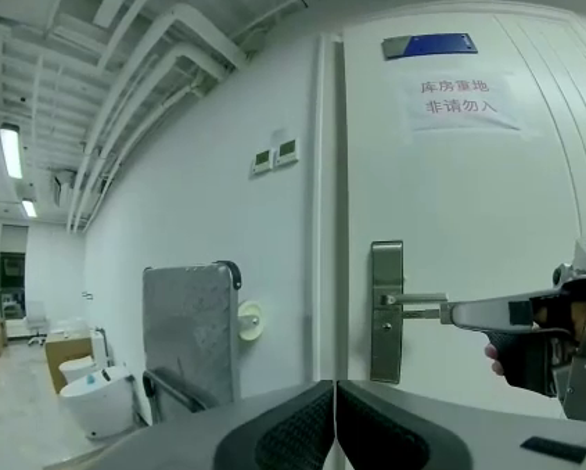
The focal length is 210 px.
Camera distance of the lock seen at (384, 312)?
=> ~40.6 cm.
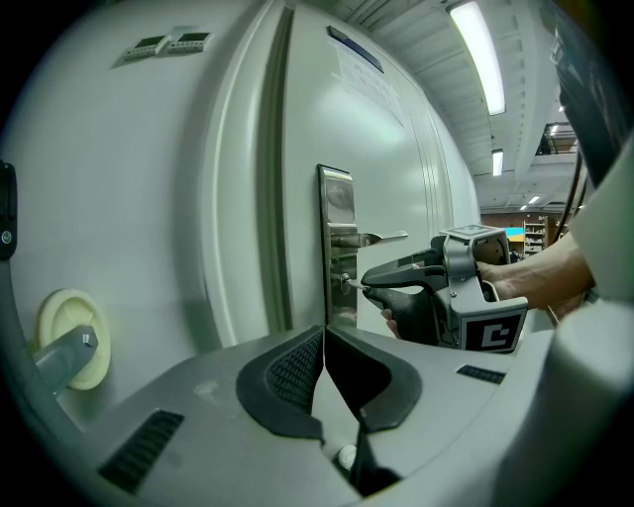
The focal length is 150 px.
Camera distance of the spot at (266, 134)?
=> ~18.1 cm.
